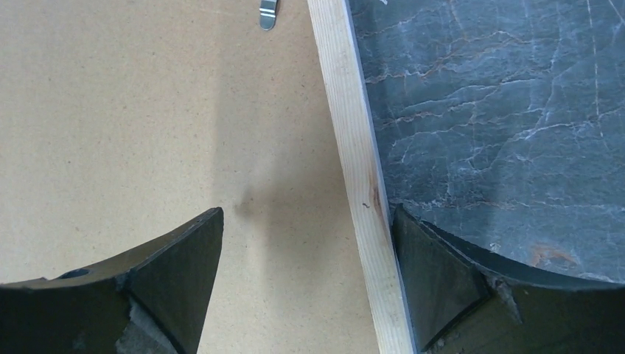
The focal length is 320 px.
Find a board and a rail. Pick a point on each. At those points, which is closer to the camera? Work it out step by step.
Board: at (148, 110), depth ≈ 18.4 cm
Rail: at (354, 148), depth ≈ 14.6 cm
Comparison: 14.6 < 18.4
Closer: rail
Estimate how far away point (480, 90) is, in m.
0.138
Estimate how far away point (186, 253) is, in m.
0.104
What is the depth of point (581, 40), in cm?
12.6
